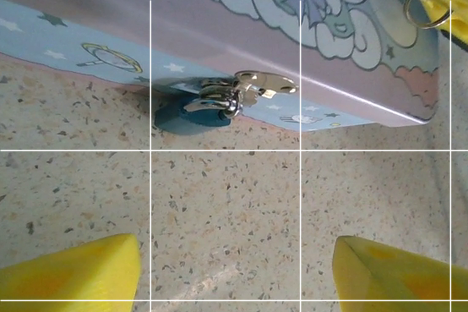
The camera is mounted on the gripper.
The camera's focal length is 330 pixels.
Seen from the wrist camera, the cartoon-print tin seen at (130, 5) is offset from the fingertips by 2.2 centimeters left.
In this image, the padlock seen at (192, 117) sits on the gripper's left.
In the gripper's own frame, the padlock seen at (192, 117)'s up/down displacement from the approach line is 2.0 centimeters up.
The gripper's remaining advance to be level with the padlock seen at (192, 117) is 4.8 centimeters.
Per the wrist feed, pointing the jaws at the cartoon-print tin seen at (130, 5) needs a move up.
